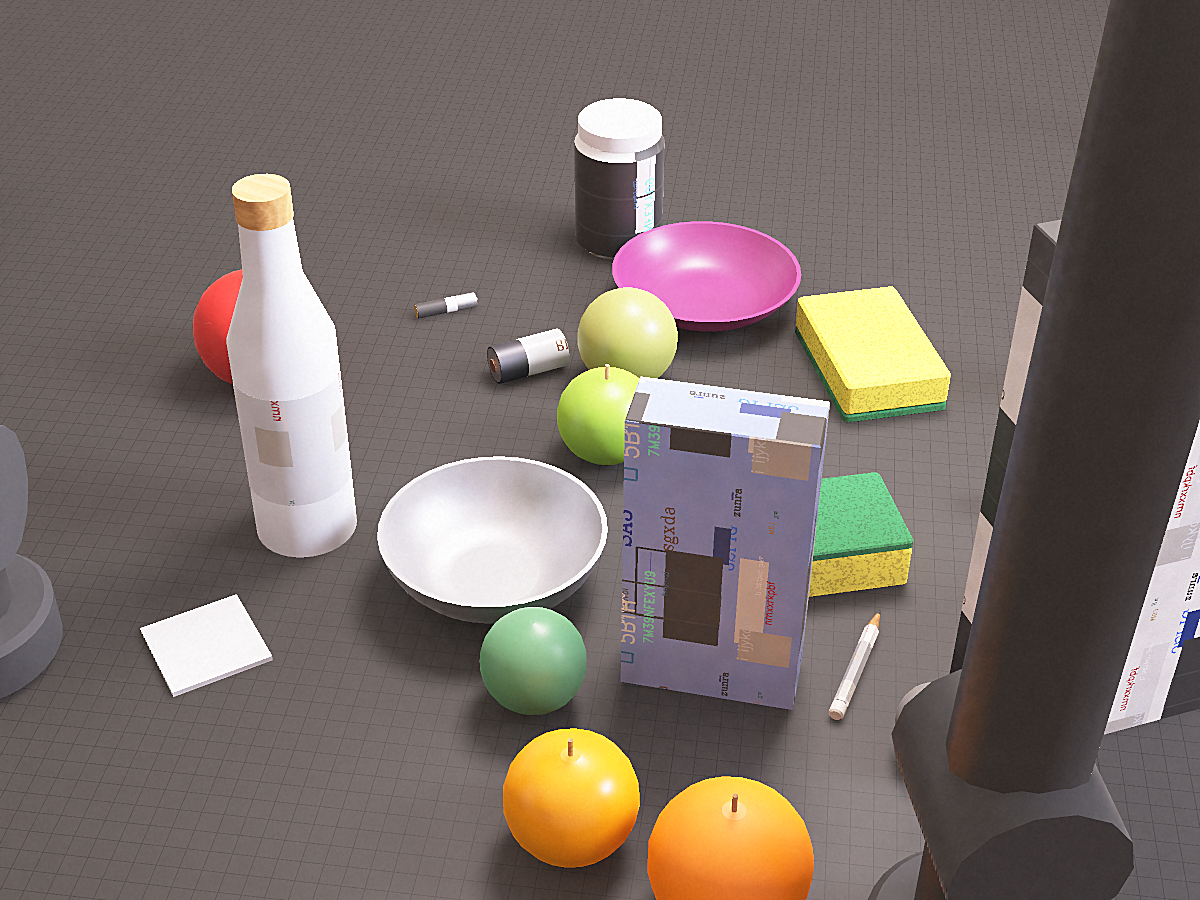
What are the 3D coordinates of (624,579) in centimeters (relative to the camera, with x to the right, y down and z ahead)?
(1.3, 6.7, 86.8)

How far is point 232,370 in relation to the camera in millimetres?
930

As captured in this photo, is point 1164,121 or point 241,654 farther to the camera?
point 241,654

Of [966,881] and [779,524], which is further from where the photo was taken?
[779,524]

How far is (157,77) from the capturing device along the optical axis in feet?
4.907

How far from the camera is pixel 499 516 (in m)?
1.009

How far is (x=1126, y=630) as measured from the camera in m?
0.604

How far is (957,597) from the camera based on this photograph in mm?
970

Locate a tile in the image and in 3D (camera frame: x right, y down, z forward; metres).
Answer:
[205,645], at (-0.219, 0.108, 0.932)

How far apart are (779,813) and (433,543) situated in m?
0.312

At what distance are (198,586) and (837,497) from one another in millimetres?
376

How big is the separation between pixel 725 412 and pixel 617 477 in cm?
25.3

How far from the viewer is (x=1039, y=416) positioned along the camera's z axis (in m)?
0.560

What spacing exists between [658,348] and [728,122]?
40.8 centimetres

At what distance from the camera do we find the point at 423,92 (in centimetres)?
147.4

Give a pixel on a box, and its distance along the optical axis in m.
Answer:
[719,538], 0.837 m

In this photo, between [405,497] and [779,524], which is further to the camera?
[405,497]

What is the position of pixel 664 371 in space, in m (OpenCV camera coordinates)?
(0.043, -0.052, 1.116)

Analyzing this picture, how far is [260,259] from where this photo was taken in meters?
0.885
